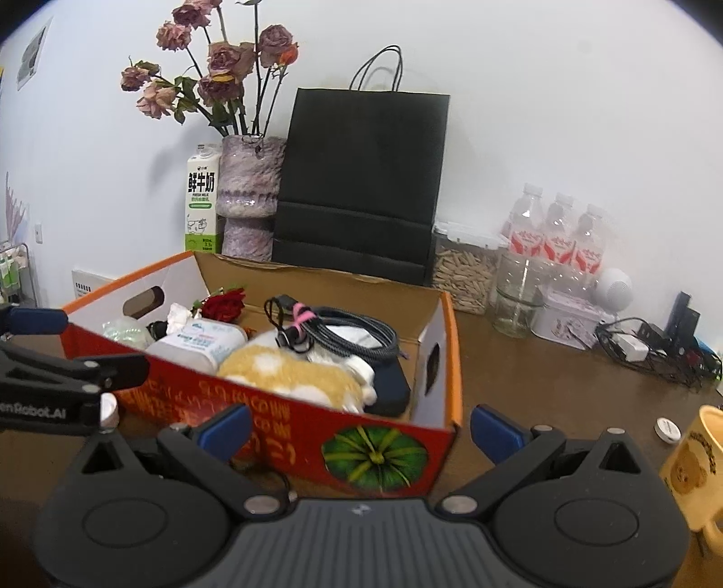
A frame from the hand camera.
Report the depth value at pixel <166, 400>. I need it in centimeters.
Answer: About 19.6 cm
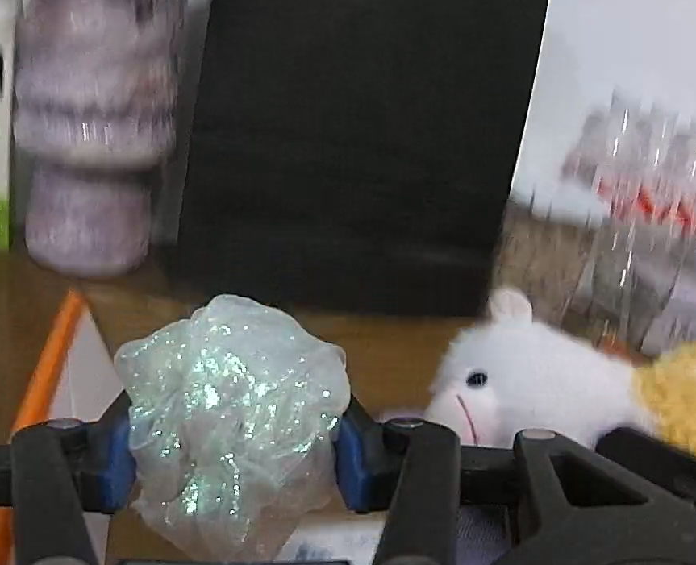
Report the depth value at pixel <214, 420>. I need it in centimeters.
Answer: About 11.5 cm
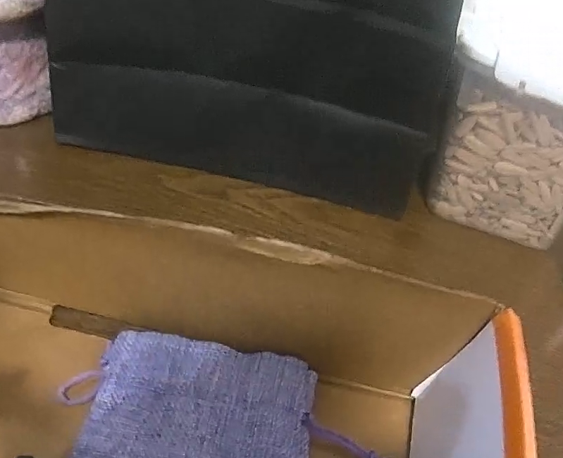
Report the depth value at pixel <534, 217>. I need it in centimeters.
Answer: About 32.3 cm
